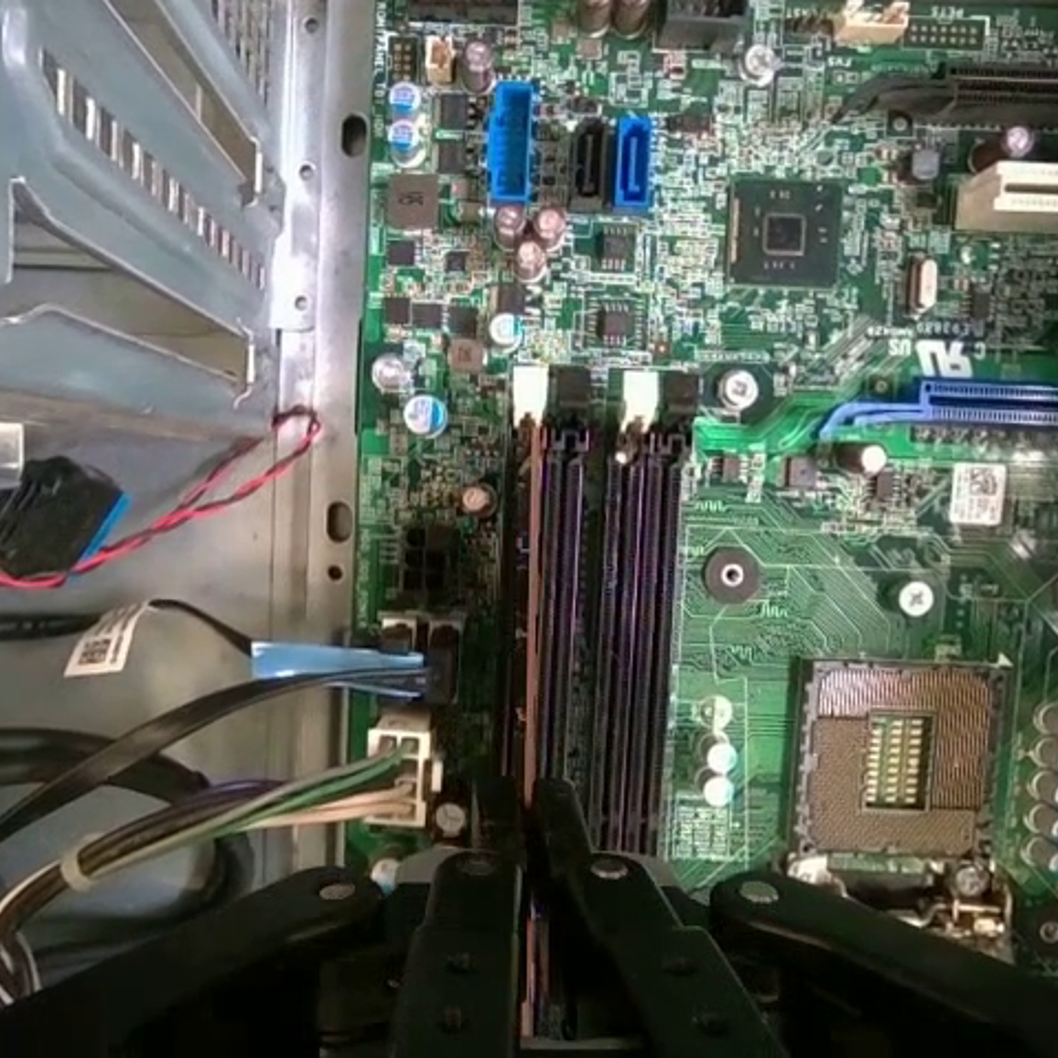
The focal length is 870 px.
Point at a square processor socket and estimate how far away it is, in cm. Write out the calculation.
Pixel: (893, 737)
Opposite edges: (801, 754), (993, 763)
Size in the image = sqrt((993 - 801)^2 + (763 - 754)^2) = 192 px
Physical size ≈ 4.1 cm
Distance from the camera = focal length * physical size / size in the image = 870 * 4.1 / 192 = 18.6 cm
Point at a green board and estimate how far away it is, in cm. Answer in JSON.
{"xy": [840, 541], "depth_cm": 18.4}
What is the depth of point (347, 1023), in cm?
9.9
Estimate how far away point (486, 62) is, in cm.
16.9
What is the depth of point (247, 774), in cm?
20.0
